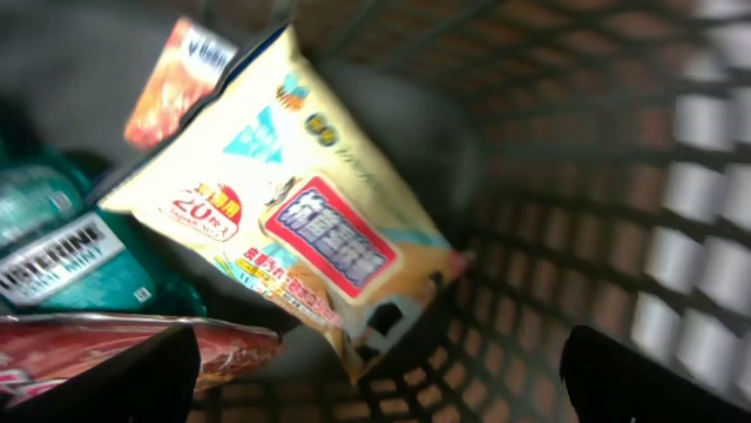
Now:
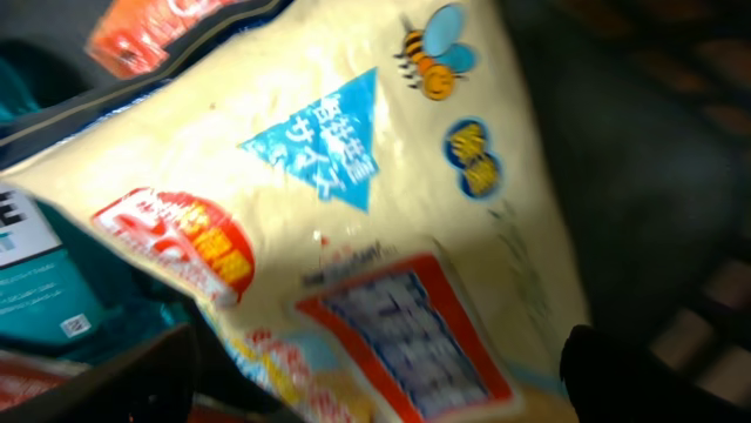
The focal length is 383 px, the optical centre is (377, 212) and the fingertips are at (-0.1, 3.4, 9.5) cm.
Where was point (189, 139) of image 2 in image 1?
[196, 156]
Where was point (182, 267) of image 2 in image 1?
[205, 219]
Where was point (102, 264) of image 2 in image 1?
[146, 257]
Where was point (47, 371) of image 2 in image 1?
[141, 320]
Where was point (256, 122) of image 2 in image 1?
[226, 139]
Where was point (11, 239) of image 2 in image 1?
[100, 249]
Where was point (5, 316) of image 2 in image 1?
[103, 295]
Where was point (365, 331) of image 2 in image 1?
[304, 233]
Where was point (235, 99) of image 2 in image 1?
[214, 132]
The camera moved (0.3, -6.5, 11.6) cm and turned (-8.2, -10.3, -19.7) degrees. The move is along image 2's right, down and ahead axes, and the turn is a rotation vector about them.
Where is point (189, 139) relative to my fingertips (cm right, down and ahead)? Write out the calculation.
In image 1: (196, 156)
Lens distortion: small
With the camera's turn undone = (196, 156) rotated by (8.2, 10.3, 19.7) degrees = (305, 59)
Shift in x = 305 - 189 = 116 px
Pixels from centre = 305 - 377 = -72 px
Depth = (focal length · move right - pixels from centre · move ahead) / shift = (383 · 0.3 - (-72) · 11.6) / 116 = (114.9 - (-835.2)) / 116 = 950.1 / 116 = 8.2 cm
Right of the camera = (x - centre x) · depth / focal length = (189 - 377) · 8.2 / 383 = -4.0 cm
Down from the camera = (y - centre y) · depth / focal length = (139 - 212) · 8.2 / 383 = -1.6 cm
Offset = (right, down, depth) - fingertips = (-4.0, -1.6, 8.2) - (-0.1, 3.4, 9.5) = (-3.9, -5.0, -1.3) cm
Between the fingers? no
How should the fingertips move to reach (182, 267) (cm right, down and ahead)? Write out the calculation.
In image 1: (205, 219)
Lens distortion: small
With the camera's turn undone = (205, 219) rotated by (8.2, 10.3, 19.7) degrees = (295, 121)
Shift in y = 121 - 267 = -146 px
Pixels from centre = 121 - 212 = -91 px
Depth = (focal length · move down - pixels from centre · move ahead) / shift = (383 · (-6.5) - (-91) · 11.6) / (-146) = (-2489.5 - (-1055.6)) / (-146) = -1433.9 / (-146) = 9.8 cm
Right of the camera = (x - centre x) · depth / focal length = (182 - 377) · 9.8 / 383 = -5.0 cm
Down from the camera = (y - centre y) · depth / focal length = (267 - 212) · 9.8 / 383 = 1.4 cm
Offset = (right, down, depth) - fingertips = (-5.0, 1.4, 9.8) - (-0.1, 3.4, 9.5) = (-4.9, -2.0, 0.3) cm
Between the fingers? maybe
